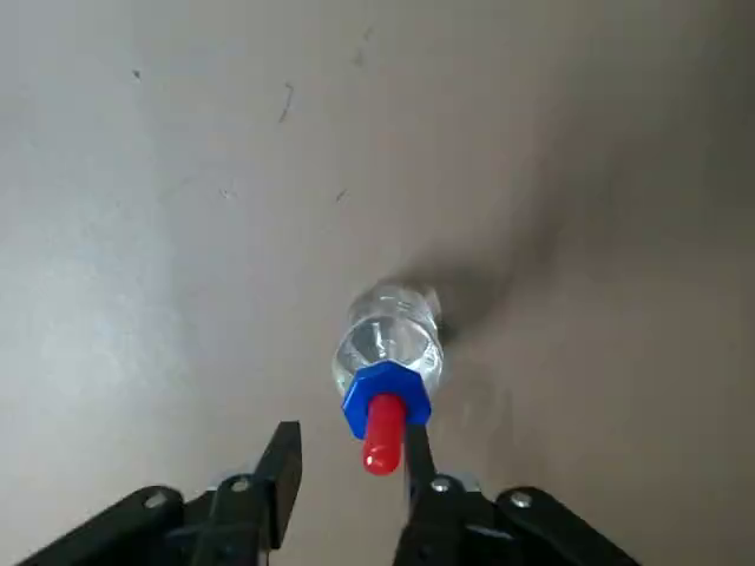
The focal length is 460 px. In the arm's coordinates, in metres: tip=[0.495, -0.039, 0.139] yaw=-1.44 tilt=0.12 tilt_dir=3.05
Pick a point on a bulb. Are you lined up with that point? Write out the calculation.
Bulb: pixel (382, 432)
Spot straight below the gripper: (359, 403)
Gap right in the image ≈ 0.010 m
Gap up in the image ≈ 0.000 m
Image right, in the arm's axes = (cos(yaw), sin(yaw)) = (cos(-1.44), sin(-1.44)) = (0.130, -0.991)
Image up, in the arm's axes = (-sin(yaw), cos(yaw)) = (0.991, 0.130)
Move = gap right × image right + gap up × image up = 0.010 × (0.130, -0.991) + 0.000 × (0.991, 0.130) = (0.001, -0.010) m
Goal = tip + move = (0.495, -0.039) + (0.001, -0.010) = (0.496, -0.049) m
Distance to move = √(0.001² + (-0.010)²) = 0.010 m
Lined up (within 0.02 m)? 0.010 < 0.02, so yes
